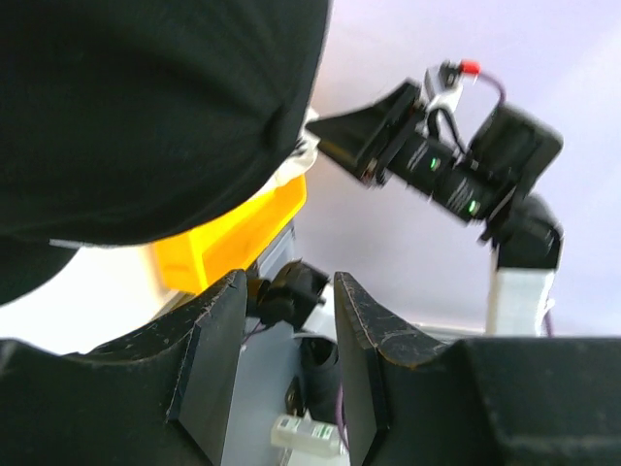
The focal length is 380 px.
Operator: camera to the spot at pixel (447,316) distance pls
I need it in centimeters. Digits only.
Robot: 82.8
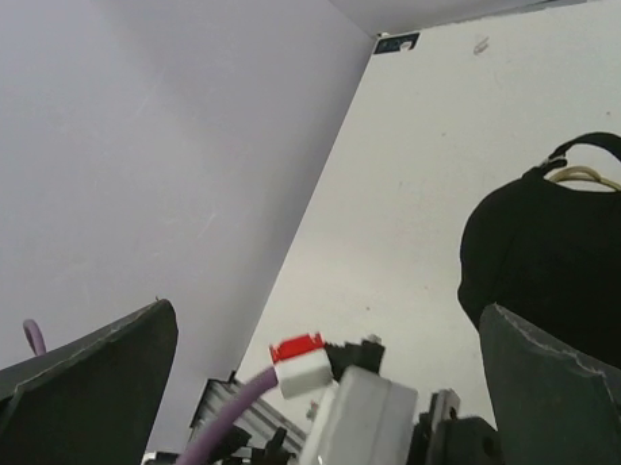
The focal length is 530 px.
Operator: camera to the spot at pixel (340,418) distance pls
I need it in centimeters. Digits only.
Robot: 15.1
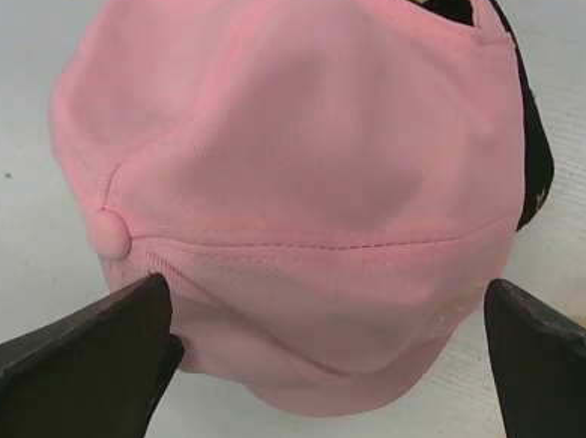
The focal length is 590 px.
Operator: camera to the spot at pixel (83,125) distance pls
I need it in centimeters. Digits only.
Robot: 18.7
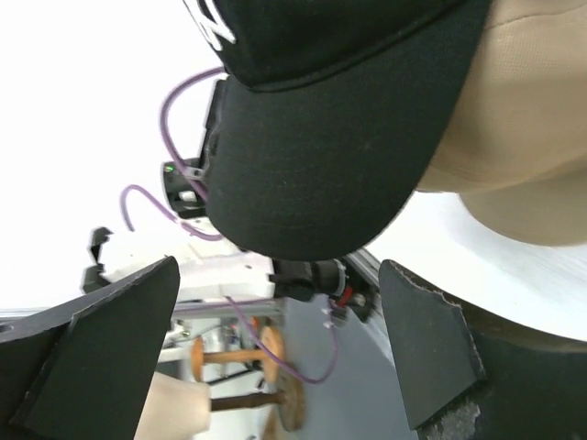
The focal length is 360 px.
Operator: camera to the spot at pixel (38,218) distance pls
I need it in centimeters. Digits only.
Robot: 75.7
